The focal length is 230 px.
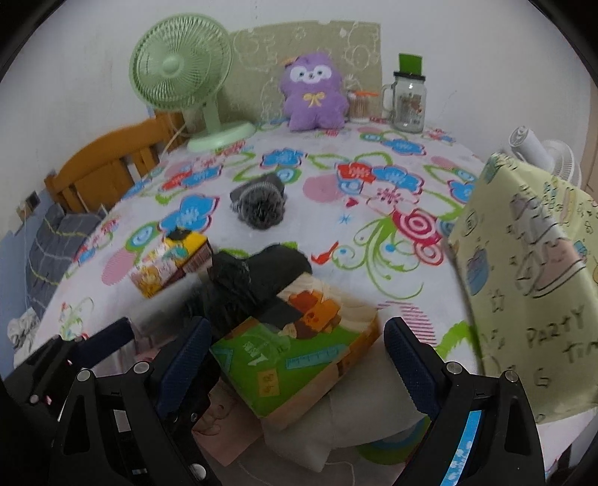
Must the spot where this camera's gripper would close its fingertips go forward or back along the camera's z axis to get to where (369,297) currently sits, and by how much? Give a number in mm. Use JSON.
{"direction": "forward", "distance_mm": 29}

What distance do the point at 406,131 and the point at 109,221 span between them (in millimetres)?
609

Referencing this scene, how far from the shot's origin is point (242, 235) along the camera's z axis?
0.723ft

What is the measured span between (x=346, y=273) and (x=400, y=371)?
0.316 feet

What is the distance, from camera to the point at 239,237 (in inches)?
8.62

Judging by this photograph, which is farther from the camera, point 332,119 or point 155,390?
point 332,119

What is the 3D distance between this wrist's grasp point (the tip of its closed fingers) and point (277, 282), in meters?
0.028

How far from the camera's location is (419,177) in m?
0.271

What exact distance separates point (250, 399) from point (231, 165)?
353 millimetres

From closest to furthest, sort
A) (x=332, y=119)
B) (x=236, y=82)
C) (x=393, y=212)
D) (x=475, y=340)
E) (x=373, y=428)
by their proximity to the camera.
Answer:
(x=373, y=428) → (x=475, y=340) → (x=393, y=212) → (x=332, y=119) → (x=236, y=82)

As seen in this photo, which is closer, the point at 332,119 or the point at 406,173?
the point at 406,173

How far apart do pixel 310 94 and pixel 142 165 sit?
23.43 inches

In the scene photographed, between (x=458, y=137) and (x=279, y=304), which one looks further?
(x=458, y=137)

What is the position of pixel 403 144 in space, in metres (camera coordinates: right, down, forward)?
(0.198, -0.209, 0.361)

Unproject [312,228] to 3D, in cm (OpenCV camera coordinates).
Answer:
(1.5, -2.6, 21.6)

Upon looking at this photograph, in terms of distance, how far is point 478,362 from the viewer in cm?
10.7

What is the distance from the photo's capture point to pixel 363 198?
0.797 ft

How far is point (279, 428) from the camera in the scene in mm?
78

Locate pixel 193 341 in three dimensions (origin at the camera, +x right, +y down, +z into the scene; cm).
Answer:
(-4.6, 3.8, 8.9)

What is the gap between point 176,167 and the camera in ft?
1.303

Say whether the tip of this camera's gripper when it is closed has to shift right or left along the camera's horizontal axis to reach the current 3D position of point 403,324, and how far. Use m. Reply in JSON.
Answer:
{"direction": "right", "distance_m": 0.050}

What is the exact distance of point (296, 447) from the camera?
81mm

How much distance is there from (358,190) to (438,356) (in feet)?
0.710

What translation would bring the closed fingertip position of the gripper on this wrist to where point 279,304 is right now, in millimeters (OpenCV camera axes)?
(-11, -11, -9)

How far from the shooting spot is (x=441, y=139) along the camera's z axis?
0.391 metres

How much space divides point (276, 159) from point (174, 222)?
18.5cm

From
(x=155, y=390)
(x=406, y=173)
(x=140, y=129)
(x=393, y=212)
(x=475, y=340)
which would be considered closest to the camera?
(x=155, y=390)
